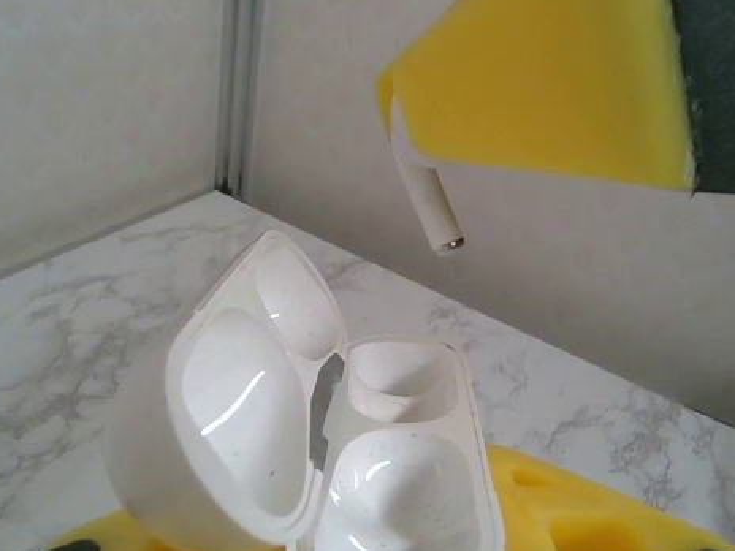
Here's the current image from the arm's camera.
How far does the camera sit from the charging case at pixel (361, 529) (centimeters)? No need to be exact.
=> I'd estimate 6cm.
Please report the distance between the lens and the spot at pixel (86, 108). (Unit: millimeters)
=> Approximately 636mm.
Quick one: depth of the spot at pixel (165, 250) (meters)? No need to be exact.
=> Its depth is about 0.68m.
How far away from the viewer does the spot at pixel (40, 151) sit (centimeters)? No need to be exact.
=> It's about 61cm away.
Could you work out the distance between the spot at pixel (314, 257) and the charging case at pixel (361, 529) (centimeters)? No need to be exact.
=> Roughly 64cm.
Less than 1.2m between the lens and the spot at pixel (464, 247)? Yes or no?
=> Yes.
